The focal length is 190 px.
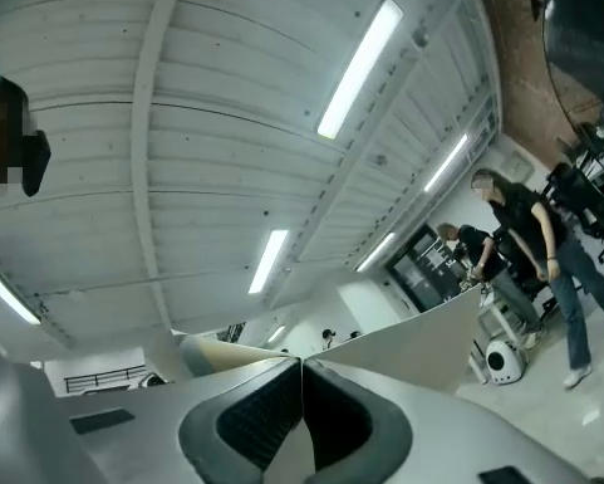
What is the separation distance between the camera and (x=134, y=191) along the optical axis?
48.48 inches

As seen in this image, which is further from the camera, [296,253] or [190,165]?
[296,253]

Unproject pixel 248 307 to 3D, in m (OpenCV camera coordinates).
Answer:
(-1.233, 1.465, 4.036)

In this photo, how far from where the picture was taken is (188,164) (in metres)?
1.547

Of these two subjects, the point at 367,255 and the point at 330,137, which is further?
the point at 367,255

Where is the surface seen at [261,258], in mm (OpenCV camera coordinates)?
(-493, 195, 2288)

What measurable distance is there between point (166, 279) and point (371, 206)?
3.562 m

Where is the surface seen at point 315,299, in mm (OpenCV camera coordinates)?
(357, 1476, 4689)

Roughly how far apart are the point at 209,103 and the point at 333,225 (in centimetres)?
259.6

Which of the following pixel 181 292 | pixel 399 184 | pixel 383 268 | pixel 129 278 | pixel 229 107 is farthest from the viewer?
pixel 383 268

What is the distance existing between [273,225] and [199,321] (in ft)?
8.299

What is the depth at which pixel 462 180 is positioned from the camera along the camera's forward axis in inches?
144.84

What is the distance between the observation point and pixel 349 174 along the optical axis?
90.74 inches

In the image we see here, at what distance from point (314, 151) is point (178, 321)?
3753mm

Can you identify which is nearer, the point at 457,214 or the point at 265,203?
the point at 265,203

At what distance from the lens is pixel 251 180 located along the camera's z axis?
2.003 meters

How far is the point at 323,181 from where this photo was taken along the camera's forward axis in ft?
8.189

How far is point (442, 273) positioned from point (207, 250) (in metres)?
5.574

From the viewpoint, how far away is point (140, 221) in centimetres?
141.9

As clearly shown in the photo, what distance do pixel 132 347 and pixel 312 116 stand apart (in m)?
4.439

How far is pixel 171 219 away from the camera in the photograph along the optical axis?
5.936ft

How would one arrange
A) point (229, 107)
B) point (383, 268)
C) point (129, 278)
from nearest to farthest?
point (229, 107) < point (129, 278) < point (383, 268)

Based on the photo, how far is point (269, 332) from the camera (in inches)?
205.77
